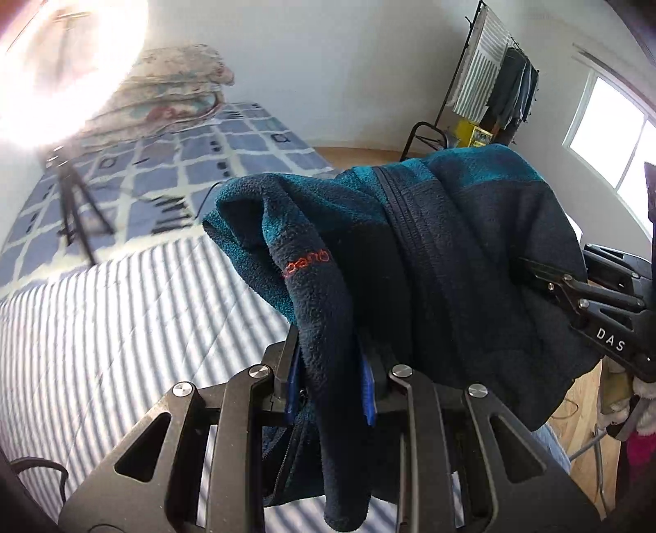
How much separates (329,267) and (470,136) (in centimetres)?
233.8

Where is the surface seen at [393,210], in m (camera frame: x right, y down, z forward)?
(0.041, -0.031, 0.150)

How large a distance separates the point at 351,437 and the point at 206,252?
1.271 feet

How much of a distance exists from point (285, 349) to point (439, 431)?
0.062 metres

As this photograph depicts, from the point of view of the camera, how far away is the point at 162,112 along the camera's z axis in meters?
0.652

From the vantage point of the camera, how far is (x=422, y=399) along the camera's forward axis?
0.205 ft

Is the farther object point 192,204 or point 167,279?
point 192,204

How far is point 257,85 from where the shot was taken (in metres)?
1.146

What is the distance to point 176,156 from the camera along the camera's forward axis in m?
0.610

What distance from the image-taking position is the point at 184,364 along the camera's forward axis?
0.864ft

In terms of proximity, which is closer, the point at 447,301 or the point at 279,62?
the point at 447,301

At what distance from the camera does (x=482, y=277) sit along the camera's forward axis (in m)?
0.146

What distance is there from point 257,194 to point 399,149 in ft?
7.402

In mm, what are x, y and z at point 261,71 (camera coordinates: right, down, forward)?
(-361, -1051, 1094)

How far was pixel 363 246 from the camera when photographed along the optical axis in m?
0.131

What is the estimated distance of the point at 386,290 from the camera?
0.133 metres

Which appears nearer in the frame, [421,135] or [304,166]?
[304,166]
